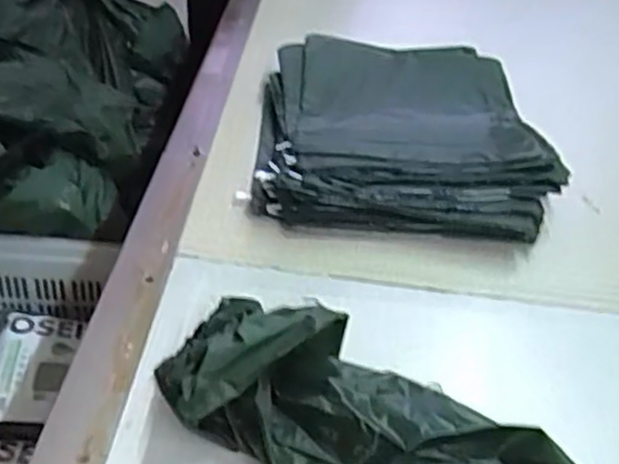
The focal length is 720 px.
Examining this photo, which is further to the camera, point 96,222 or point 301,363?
point 96,222

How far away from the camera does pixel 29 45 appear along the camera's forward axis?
1328mm

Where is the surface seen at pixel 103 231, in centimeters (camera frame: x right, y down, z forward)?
(-35.2, -0.1, 124.6)

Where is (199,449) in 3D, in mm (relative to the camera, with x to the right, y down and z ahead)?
(-79, 157, 520)

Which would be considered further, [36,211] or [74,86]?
[74,86]

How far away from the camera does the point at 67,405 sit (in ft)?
1.74

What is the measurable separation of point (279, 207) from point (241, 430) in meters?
0.27

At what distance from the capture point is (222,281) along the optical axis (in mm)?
646

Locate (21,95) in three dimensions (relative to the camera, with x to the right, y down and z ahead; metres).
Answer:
(-0.508, -0.240, 1.291)

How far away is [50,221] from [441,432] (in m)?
0.93

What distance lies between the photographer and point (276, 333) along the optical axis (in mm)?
492

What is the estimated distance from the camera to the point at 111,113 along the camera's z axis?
4.646 ft

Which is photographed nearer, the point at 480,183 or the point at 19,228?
the point at 480,183

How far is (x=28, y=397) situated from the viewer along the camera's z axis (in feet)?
3.83

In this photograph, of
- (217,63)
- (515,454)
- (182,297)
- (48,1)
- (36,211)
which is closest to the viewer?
(515,454)

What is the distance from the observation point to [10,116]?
1.28 meters

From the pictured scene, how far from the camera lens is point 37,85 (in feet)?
4.31

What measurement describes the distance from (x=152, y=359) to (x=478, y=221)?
1.149 feet

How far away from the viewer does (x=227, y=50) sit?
104.7 centimetres

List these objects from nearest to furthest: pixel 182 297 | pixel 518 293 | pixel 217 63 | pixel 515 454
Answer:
pixel 515 454 → pixel 182 297 → pixel 518 293 → pixel 217 63

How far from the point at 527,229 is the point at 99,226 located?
30.57 inches

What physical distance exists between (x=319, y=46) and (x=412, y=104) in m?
0.15

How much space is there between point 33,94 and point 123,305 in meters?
0.82
